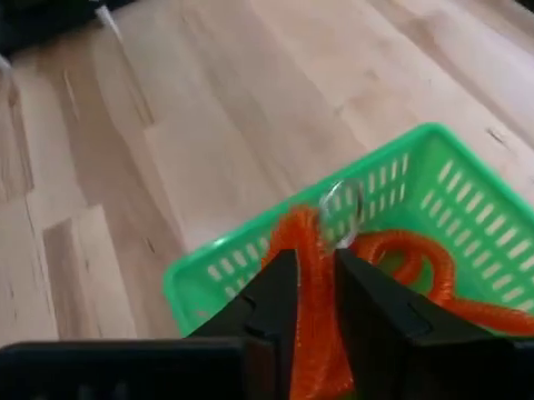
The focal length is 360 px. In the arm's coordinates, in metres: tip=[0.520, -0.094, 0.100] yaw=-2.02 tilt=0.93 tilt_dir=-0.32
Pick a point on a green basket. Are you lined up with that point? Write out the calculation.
Green basket: at (436, 195)
Where the gripper would land if lowered straight down: (337, 334)
Gap right in the image ≈ 0.060 m
Gap up in the image ≈ 0.064 m
Image right, in the arm's axes = (cos(yaw), sin(yaw)) = (cos(-2.02), sin(-2.02)) = (-0.434, -0.901)
Image up, in the arm's axes = (-sin(yaw), cos(yaw)) = (0.901, -0.434)
Move = gap right × image right + gap up × image up = 0.060 × (-0.434, -0.901) + 0.064 × (0.901, -0.434) = (0.032, -0.082) m
Target = tip + move = (0.520, -0.094) + (0.032, -0.082) = (0.552, -0.176) m
Distance to move = √(0.032² + (-0.082)²) = 0.088 m
Lined up (within 0.02 m)? 0.088 ≥ 0.02, so no
